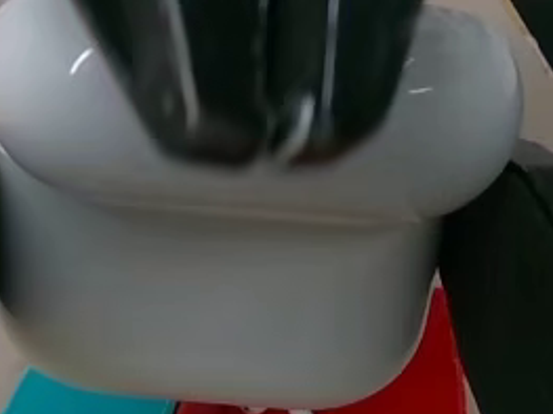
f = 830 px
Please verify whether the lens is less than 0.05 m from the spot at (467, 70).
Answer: no
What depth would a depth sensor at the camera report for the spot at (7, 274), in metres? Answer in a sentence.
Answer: The depth is 0.088 m.
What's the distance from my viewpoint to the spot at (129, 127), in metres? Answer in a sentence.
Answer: The camera is 0.071 m from the spot at (129, 127).
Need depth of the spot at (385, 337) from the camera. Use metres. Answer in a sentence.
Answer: I'd estimate 0.093 m.
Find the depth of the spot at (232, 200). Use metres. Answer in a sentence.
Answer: I'd estimate 0.078 m.
